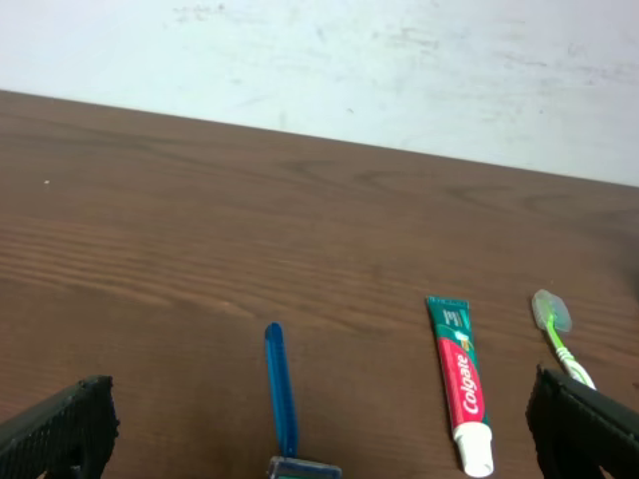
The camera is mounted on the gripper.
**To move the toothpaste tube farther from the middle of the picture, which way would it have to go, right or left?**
right

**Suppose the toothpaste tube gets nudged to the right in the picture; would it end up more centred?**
no

